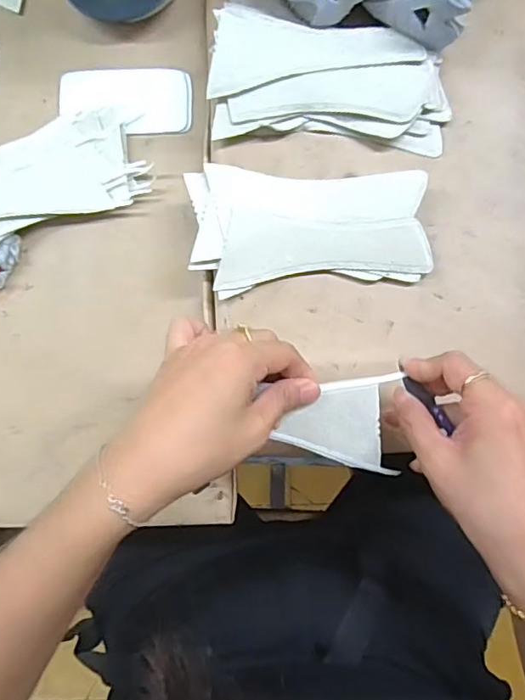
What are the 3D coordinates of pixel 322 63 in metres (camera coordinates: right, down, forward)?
(0.043, -0.206, 0.375)

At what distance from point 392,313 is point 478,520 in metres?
0.164

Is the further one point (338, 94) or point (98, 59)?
point (98, 59)

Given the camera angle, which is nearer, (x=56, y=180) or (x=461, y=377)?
(x=461, y=377)

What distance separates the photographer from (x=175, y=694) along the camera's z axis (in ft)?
0.779

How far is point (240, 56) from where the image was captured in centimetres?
37.0

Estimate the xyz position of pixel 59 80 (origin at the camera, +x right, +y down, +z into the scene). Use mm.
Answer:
(-167, -222, 426)

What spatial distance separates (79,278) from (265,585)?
287 mm

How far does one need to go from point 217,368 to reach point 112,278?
0.202 meters

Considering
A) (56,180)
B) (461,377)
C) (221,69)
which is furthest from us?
(56,180)

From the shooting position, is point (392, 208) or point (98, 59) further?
point (98, 59)

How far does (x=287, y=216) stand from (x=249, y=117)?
0.257 feet

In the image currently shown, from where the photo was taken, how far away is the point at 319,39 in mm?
381

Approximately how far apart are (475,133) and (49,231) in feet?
1.122

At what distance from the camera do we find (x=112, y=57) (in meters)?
0.433

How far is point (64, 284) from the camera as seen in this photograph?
0.428 metres

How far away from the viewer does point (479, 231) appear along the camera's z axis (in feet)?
1.306

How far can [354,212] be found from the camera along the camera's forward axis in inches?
15.09

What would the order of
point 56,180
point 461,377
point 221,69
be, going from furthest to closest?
1. point 56,180
2. point 221,69
3. point 461,377

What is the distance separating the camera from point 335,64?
37.5 cm

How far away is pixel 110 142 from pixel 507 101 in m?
0.310

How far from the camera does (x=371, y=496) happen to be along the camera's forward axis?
54.1 cm

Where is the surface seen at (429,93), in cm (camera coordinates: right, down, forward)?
(12.3, -18.9, 38.5)
